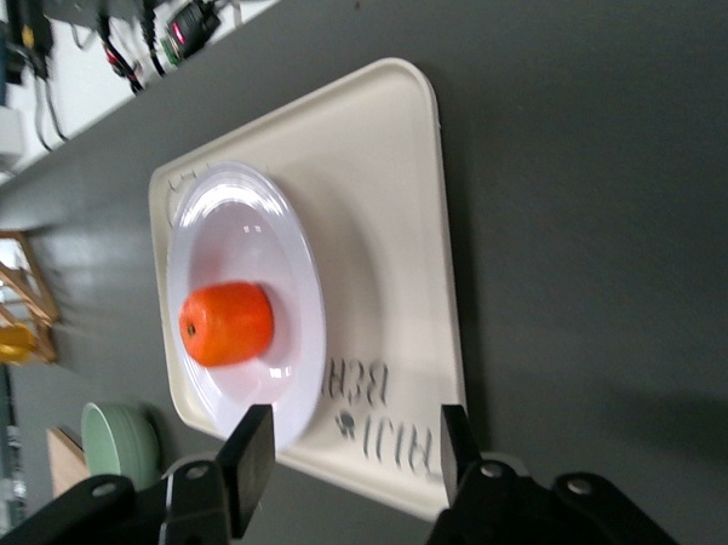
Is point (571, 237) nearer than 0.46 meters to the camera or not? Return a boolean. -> True
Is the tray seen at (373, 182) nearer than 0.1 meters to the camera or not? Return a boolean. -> False
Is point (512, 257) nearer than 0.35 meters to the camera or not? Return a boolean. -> True
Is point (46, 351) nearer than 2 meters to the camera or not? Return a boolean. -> True
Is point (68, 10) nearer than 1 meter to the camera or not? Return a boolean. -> True
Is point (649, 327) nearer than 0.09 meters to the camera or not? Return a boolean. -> False
